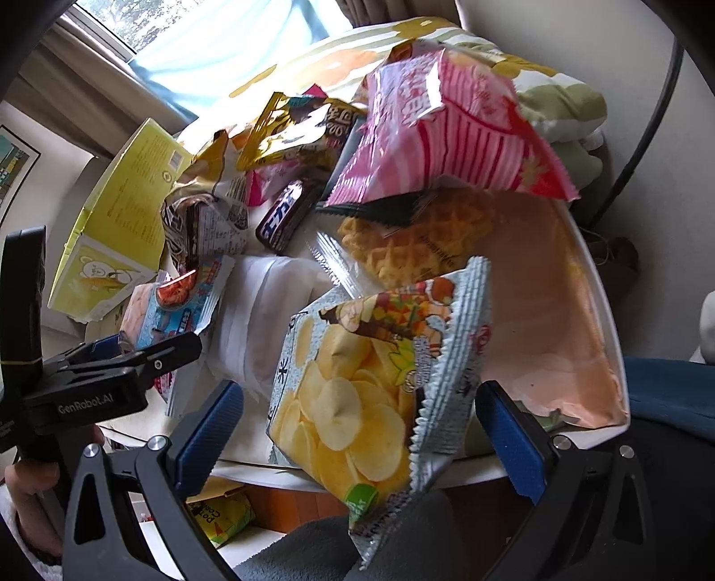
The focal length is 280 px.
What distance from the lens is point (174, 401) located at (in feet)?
0.464

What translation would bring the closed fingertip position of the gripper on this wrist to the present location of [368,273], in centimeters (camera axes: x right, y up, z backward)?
(0.5, 5.4, -2.7)

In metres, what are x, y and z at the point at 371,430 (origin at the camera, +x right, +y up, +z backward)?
(0.004, -0.038, -0.077)

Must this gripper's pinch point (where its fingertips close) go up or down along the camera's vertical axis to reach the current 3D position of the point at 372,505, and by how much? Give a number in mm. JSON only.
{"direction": "down", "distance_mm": 23}

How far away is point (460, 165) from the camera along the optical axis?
10.7 cm

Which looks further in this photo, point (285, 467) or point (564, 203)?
point (285, 467)

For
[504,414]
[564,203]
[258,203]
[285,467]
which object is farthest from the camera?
[258,203]

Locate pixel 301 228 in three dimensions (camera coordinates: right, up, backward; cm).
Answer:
(-4.3, 6.0, -20.5)

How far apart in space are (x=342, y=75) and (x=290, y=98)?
66.2cm

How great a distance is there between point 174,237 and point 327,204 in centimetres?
14.1

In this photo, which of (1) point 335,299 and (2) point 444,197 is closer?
(2) point 444,197

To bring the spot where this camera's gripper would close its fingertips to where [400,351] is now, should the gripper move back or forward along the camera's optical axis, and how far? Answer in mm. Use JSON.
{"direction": "back", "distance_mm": 42}

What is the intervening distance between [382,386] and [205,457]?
2.61 inches

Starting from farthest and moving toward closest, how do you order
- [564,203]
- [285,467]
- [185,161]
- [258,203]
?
1. [185,161]
2. [258,203]
3. [285,467]
4. [564,203]

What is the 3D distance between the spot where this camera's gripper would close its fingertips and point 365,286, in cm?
5.8

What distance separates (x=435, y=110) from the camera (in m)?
0.085

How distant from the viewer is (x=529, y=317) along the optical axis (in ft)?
0.420

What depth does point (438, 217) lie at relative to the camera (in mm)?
134

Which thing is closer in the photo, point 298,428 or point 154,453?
point 154,453

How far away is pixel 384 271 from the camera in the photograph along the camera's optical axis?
144 millimetres

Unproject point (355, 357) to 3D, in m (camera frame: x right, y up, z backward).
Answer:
(-0.001, -0.017, -0.086)

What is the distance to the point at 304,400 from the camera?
9.0 centimetres

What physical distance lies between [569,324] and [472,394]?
0.081 m

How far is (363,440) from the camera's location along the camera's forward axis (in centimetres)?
7.5

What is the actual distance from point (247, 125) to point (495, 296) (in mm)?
278

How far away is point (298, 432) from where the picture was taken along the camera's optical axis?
0.083m

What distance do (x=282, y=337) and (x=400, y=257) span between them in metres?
0.083
